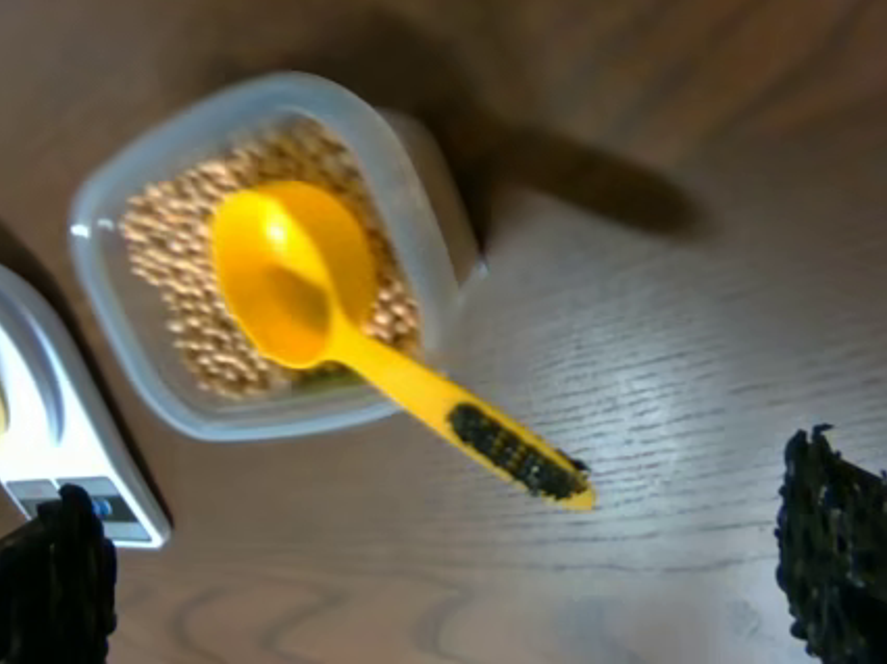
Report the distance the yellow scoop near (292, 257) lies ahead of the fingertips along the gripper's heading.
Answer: 0.138 m.
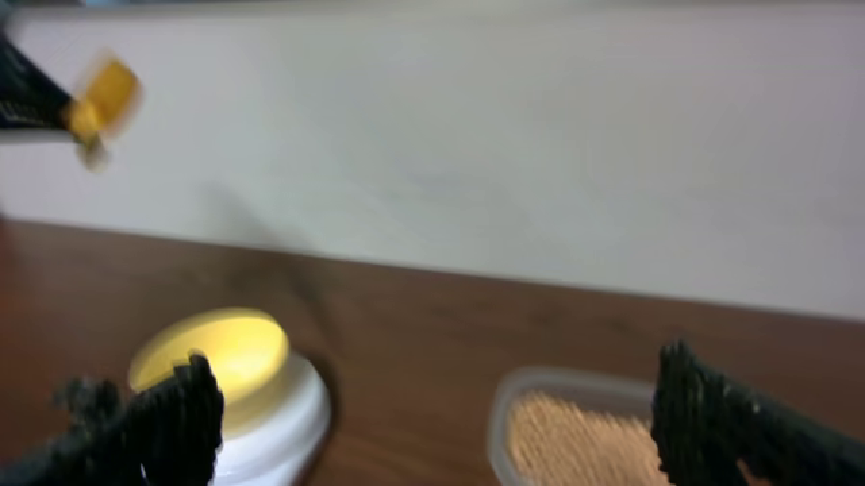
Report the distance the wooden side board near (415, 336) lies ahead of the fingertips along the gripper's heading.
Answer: 0.349 m.
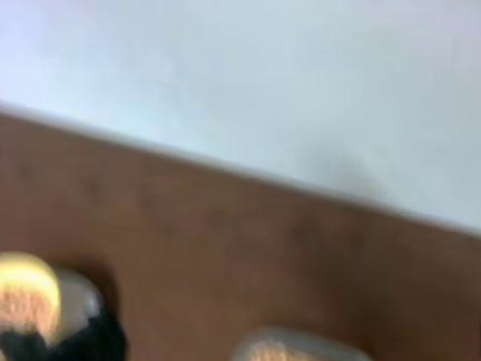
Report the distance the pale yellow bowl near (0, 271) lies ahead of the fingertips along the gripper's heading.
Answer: 0.234 m.
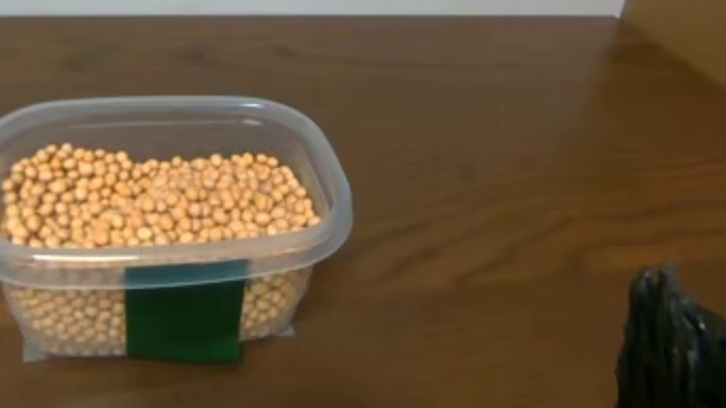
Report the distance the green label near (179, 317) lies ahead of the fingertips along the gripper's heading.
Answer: 0.142 m.
